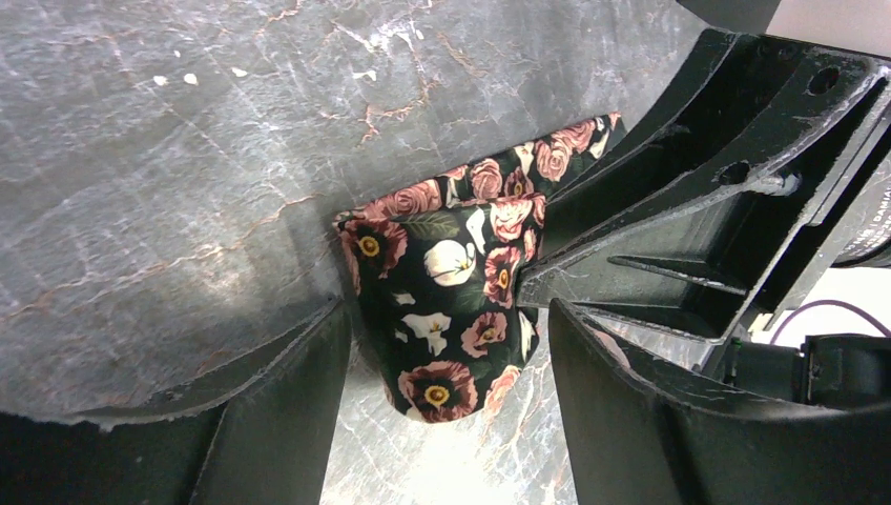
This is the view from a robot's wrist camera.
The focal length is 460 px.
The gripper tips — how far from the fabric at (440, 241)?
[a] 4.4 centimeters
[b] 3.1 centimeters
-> b
